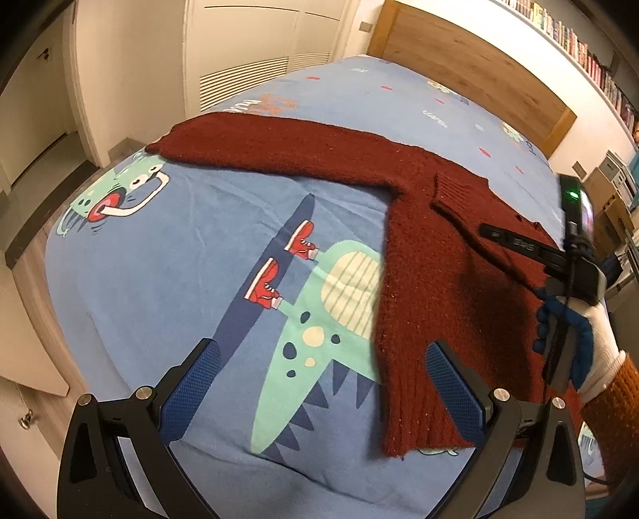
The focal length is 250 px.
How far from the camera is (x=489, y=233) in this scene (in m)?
0.24

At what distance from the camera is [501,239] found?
214 mm

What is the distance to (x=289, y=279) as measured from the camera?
0.24 metres

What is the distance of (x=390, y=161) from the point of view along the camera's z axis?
34.7cm

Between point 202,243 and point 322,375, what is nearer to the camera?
point 322,375

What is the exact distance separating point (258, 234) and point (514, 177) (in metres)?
0.77

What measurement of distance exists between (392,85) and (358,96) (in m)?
0.35

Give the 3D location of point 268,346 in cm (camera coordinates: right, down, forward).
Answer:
(-4.5, 6.7, 20.0)

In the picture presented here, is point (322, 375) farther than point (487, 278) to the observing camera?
No

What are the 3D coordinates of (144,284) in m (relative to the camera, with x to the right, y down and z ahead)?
(-0.180, 0.015, 0.203)

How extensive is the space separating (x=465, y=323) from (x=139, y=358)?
327 mm

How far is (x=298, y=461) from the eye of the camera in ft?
0.52

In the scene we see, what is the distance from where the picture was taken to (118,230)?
225mm

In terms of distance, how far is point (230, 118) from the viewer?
36.4 centimetres

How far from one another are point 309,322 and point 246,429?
0.364 ft

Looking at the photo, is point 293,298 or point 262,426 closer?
point 262,426

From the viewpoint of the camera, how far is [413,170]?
0.34 meters

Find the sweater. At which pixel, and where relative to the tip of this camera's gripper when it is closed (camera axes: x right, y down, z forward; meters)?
[431, 279], offset (0.119, -0.023, 0.117)
